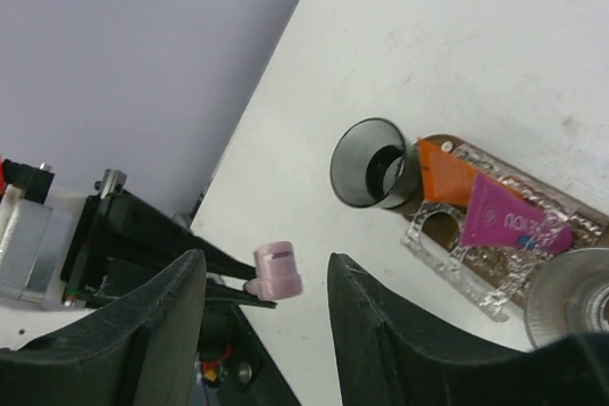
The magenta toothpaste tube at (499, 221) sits 20.6 cm from the gripper's fingertips.
